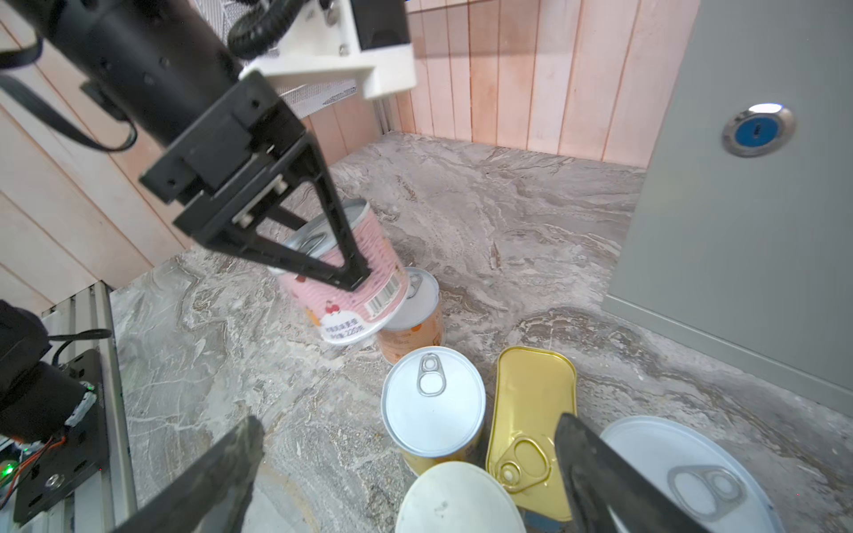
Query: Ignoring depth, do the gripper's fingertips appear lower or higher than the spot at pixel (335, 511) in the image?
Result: higher
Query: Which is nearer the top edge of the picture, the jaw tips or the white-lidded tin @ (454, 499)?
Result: the jaw tips
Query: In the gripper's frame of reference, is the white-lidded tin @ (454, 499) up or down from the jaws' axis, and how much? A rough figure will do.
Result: 0.09 m down
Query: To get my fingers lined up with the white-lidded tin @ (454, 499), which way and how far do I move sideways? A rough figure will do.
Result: 0.03 m right
